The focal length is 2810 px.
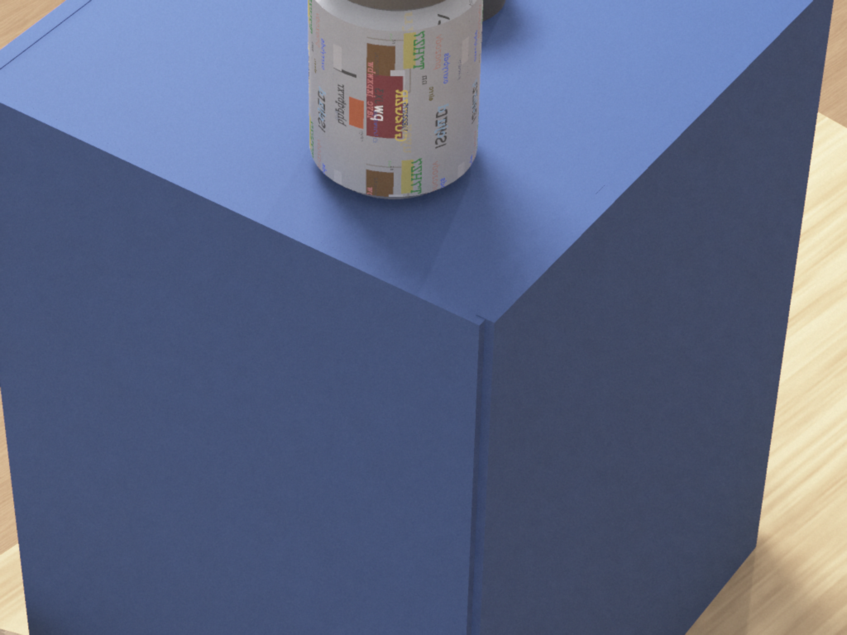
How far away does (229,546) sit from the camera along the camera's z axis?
110.7cm

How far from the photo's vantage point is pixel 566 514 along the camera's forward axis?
1.077 meters

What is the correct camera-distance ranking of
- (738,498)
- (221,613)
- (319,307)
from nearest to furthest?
1. (319,307)
2. (221,613)
3. (738,498)

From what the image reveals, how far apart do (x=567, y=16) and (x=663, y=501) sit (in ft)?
0.722

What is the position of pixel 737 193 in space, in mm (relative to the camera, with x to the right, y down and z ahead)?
(123, -48, 1097)

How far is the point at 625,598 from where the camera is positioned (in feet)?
3.870

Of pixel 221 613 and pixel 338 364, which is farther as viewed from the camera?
pixel 221 613

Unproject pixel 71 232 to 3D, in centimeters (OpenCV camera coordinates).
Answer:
(-13.1, -3.2, 104.8)

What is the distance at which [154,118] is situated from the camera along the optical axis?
1022 mm

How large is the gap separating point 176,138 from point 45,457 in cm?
19.3

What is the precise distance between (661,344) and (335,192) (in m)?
0.167

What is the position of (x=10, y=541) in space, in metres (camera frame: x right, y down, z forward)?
(-0.379, 0.206, 2.582)

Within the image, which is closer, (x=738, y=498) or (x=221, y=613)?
(x=221, y=613)

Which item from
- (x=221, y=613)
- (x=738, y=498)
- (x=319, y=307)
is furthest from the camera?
(x=738, y=498)

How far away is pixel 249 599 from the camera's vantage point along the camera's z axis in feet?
3.675

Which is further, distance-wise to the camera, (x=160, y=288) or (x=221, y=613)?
(x=221, y=613)

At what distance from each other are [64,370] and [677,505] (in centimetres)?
26.9

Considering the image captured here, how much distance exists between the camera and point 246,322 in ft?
3.338

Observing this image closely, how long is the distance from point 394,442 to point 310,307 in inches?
2.33

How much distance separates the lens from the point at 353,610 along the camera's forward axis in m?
1.082

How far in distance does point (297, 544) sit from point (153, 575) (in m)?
0.098

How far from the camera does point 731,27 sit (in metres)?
1.070

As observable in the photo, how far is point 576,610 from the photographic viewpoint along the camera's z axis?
1133mm
